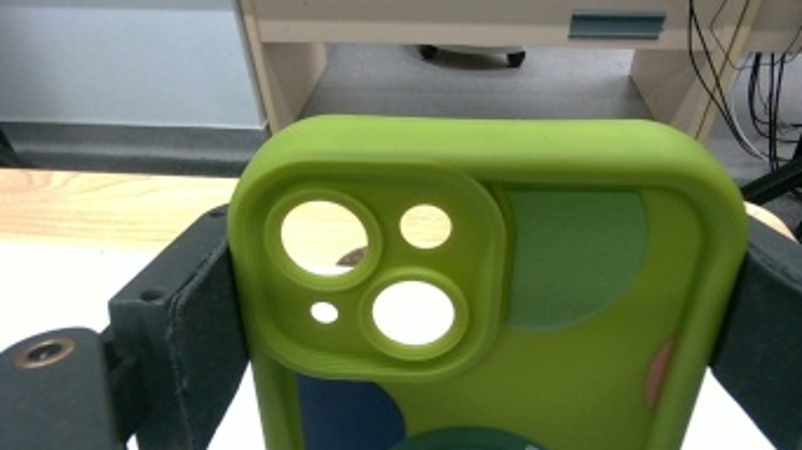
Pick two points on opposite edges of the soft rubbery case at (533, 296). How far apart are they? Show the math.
Actual size ≈ 7.5 cm
Edges: (240, 296), (728, 296)
Apparent size = 728 − 240 = 488 px
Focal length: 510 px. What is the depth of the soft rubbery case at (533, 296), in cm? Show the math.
Depth = focal length × actual size / apparent size = 510 × 7.5 / 488 = 7.8 cm
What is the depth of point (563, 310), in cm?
8.0
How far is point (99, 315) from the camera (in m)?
0.244
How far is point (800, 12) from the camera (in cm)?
112.6
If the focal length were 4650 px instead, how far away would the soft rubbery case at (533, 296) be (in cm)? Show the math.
Depth = focal length × actual size / apparent size = 4650 × 7.5 / 488 = 71.5 cm
